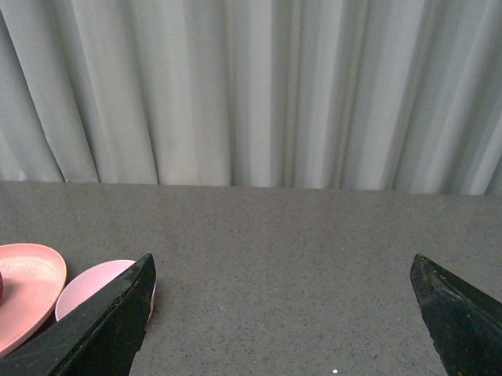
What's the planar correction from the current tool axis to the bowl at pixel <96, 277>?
Left: 224 millimeters / down: 251 millimeters.

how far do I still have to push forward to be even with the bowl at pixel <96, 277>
238 millimeters.

